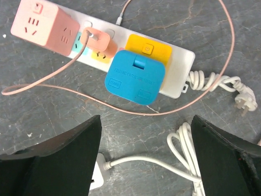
Prompt: Advance the TCP 6.8 cm along its approach direction: would it remain short of the strip @ (x=178, y=67)? Reply YES or NO.
Response: YES

Prompt: Is the blue plug @ (x=135, y=78) to your left, gripper-wise? Reply YES or NO.
Response: YES

Prompt: side-to-side offset of the strip @ (x=178, y=67) from fingertips
I need it in cm. Digits only. Positive means left.
Response: -5.0

Prompt: What's the forward offset of the blue plug @ (x=135, y=78) from the fingertips along the tool axis? I need it in cm. Digits only.
Response: 6.7

